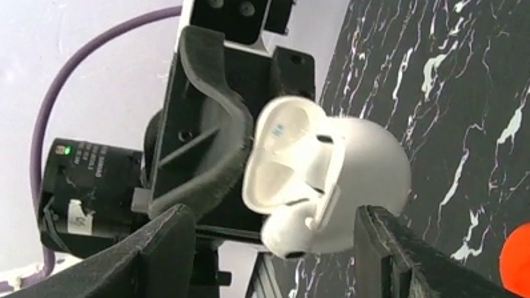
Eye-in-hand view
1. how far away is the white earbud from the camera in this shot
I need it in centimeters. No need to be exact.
16
